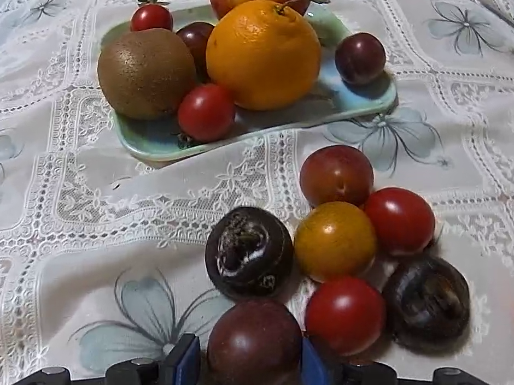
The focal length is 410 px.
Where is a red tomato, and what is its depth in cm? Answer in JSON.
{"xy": [345, 313], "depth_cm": 15.7}
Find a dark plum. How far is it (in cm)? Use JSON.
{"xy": [255, 346], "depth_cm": 15.2}
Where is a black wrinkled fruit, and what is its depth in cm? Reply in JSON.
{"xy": [249, 252], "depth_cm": 17.8}
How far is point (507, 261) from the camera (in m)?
0.195
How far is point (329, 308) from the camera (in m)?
0.159
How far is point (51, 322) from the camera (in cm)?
16.0
